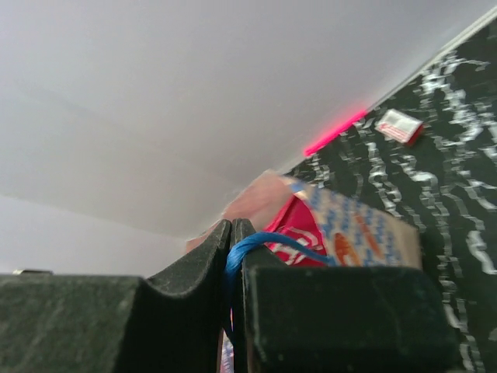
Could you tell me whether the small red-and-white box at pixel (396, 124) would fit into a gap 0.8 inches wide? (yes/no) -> no
